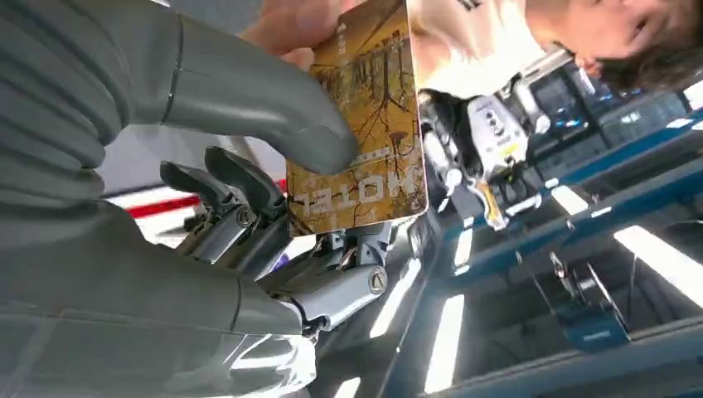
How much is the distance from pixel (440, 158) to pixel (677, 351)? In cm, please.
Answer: 155 cm
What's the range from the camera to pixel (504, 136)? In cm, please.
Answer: Around 184 cm.
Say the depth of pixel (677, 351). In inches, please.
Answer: 71 in.
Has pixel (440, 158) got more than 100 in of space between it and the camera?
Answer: Nope
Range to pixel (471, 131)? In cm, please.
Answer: Maybe 186 cm.
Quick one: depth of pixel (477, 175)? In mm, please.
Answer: The depth is 1916 mm.
